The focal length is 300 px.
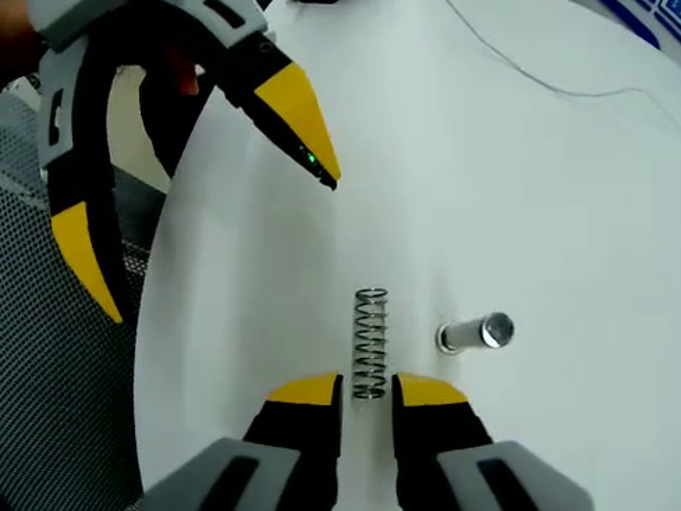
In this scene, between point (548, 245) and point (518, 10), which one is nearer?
point (548, 245)

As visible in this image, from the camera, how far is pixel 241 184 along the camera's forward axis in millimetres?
176

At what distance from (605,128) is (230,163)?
31.9 cm

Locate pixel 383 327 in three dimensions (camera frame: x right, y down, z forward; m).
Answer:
(0.020, 0.035, 0.137)

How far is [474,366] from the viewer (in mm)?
128

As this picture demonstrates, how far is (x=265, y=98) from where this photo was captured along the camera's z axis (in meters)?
0.091

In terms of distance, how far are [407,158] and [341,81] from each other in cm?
9.0

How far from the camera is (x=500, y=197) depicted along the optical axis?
0.509 ft

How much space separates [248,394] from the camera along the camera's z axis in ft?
0.444

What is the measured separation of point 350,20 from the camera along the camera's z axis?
23.6cm

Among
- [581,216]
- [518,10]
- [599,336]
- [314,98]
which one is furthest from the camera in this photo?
[518,10]

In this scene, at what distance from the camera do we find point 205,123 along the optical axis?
0.660 ft

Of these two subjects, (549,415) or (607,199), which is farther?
(607,199)

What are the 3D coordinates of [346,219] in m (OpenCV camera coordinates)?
(0.003, -0.020, 0.161)

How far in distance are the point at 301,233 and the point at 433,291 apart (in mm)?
77

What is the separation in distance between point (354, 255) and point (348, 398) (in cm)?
7.4

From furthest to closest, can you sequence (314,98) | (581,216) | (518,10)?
(518,10) > (581,216) > (314,98)

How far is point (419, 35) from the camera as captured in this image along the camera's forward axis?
21.6 cm

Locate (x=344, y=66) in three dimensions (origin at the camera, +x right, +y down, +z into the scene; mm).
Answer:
(0, -155, 206)

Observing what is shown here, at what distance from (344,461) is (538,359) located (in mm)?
113

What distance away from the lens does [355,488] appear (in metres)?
0.114

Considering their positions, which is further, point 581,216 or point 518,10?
point 518,10

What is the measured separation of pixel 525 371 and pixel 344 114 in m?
0.196
